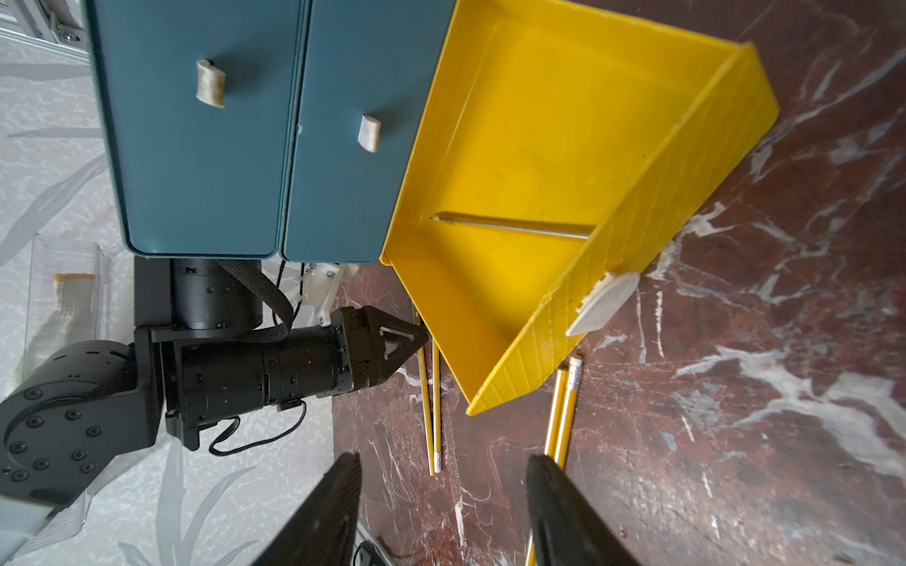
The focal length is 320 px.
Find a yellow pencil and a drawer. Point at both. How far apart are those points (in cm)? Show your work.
Yellow pencil: pixel (561, 372), depth ≈ 20.8 cm
Drawer: pixel (375, 42), depth ≈ 16.8 cm
Difference in the image plane ≈ 20.7 cm
Depth difference = 20.8 − 16.8 = 4.0 cm
Distance = √(difference in the image plane² + depth difference²) = √(20.7² + 4.0²) = 21.1 cm
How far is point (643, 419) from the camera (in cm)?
17.4
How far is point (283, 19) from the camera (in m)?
0.148
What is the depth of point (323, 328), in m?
0.279
